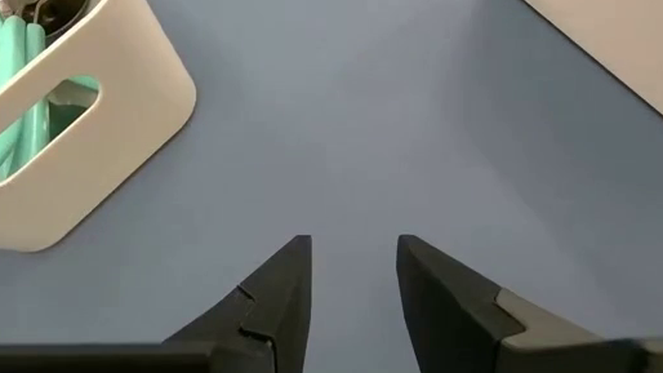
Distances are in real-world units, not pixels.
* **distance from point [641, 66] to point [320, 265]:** 15.5 cm
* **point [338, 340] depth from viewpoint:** 16.6 cm
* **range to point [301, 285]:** 8.4 cm
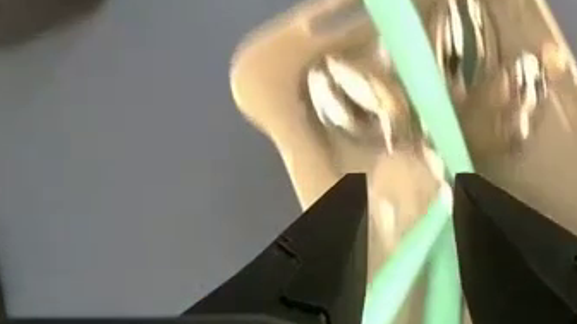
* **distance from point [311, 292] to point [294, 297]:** 0.2 cm
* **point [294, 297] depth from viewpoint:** 6.4 cm
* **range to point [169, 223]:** 37.6 cm
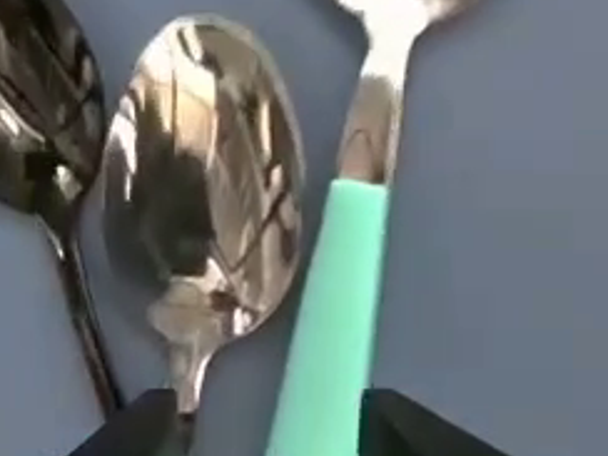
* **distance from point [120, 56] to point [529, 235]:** 8.5 cm
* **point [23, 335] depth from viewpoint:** 16.5 cm
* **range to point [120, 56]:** 16.2 cm
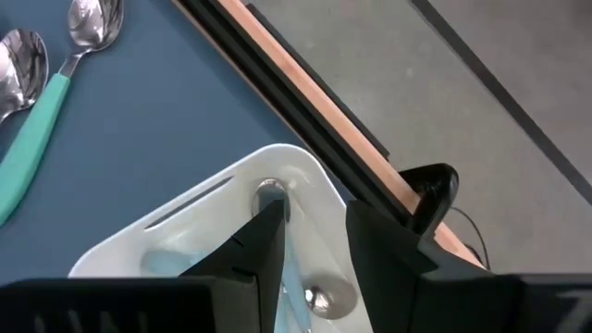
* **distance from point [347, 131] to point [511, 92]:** 142.2 cm
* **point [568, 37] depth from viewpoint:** 141.8 cm
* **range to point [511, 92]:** 130.4 cm
